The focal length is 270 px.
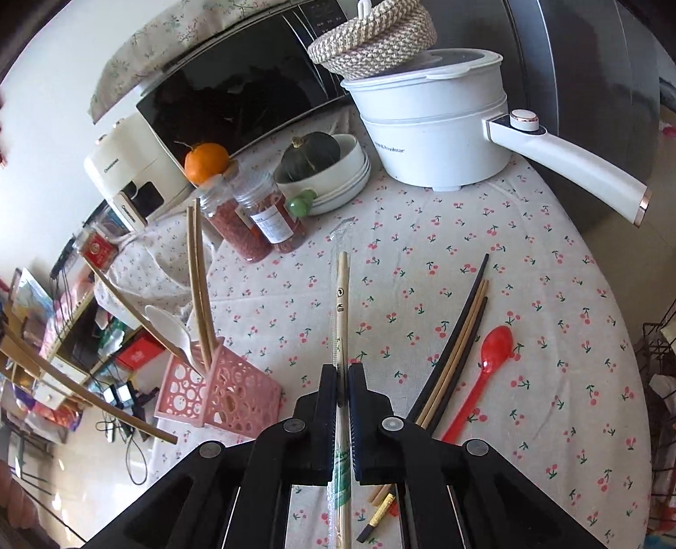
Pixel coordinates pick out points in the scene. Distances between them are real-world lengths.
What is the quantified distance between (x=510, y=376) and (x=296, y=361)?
0.712 ft

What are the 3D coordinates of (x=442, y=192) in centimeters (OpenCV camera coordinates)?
(14.9, -12.1, 36.1)

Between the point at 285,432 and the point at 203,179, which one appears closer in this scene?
the point at 285,432

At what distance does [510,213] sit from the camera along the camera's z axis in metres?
0.290

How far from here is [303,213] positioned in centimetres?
36.2

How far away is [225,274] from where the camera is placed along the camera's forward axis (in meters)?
0.450

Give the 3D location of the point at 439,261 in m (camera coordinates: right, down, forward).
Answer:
(0.114, -0.016, 0.291)

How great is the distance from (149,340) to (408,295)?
3.430ft

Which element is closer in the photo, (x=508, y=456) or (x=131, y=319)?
(x=508, y=456)

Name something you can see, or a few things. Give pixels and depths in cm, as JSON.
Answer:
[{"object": "squash", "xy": [308, 155], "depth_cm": 38.9}, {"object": "pink basket", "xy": [227, 389], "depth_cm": 19.6}, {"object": "white electric pot", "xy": [435, 120], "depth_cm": 26.9}, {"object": "white spoon", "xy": [167, 323], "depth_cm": 20.6}, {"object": "red spoon", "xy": [488, 367], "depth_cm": 19.4}, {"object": "cherry-print tablecloth", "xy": [431, 239], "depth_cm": 31.6}]

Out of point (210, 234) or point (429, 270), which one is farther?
point (210, 234)

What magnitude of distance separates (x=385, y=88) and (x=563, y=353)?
328mm

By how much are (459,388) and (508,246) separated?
170 mm

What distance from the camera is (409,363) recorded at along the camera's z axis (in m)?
0.233

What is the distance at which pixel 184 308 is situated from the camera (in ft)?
2.247

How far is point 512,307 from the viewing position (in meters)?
0.222

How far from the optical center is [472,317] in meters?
0.231

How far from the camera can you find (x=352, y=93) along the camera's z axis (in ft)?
1.039
